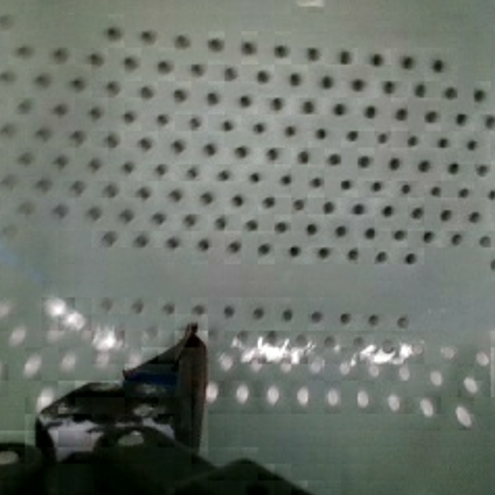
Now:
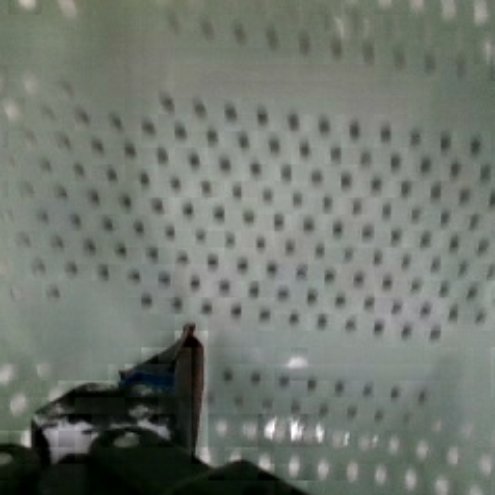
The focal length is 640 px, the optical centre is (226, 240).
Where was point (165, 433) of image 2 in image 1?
on the gripper
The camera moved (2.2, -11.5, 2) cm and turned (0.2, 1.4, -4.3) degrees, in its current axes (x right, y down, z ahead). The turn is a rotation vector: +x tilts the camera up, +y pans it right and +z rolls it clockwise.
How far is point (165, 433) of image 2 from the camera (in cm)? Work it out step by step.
Same point in image 1: it moves with the camera, so can't triangulate
Depth ≈ 10.9 cm
